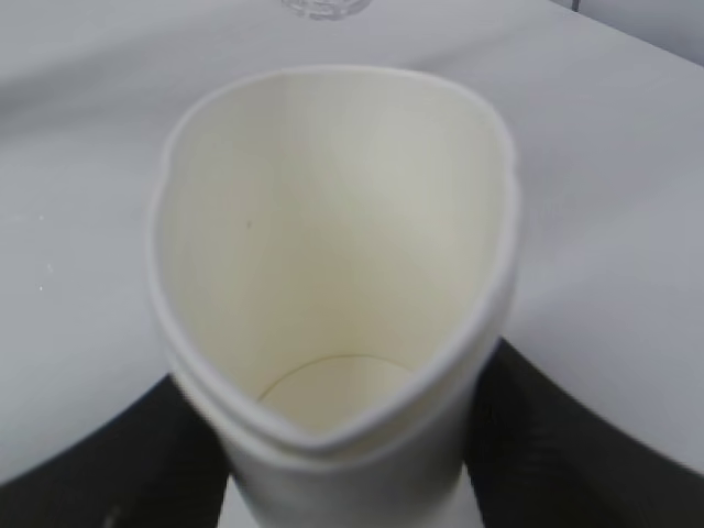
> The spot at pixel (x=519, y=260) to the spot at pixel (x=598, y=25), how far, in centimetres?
Roughly 25.9 cm.
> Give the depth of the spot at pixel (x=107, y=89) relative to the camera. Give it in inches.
Its depth is about 16.7 in.
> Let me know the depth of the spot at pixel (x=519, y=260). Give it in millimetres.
Its depth is about 249 mm.
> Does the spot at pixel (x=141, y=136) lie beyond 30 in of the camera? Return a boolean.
false
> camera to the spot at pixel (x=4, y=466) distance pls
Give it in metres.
I'd estimate 0.208 m.
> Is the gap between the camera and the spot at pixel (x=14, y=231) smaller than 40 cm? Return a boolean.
true
